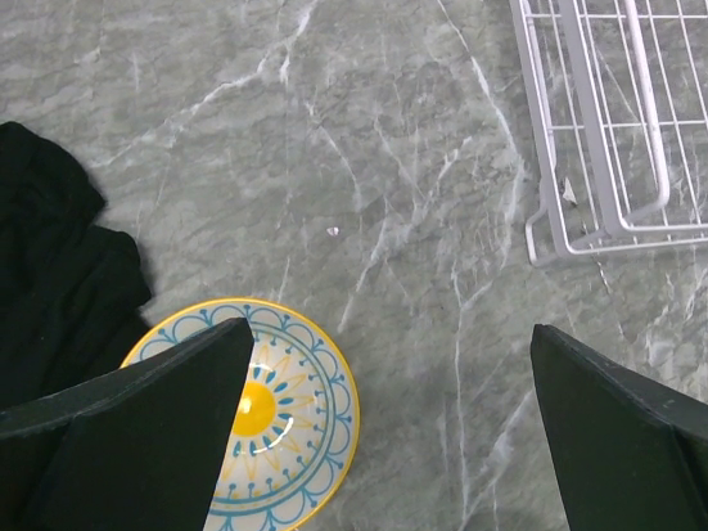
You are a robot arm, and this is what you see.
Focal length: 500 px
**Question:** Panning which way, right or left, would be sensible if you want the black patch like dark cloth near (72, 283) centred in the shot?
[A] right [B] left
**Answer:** [B]

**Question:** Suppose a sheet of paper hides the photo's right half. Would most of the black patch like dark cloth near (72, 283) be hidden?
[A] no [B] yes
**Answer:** [A]

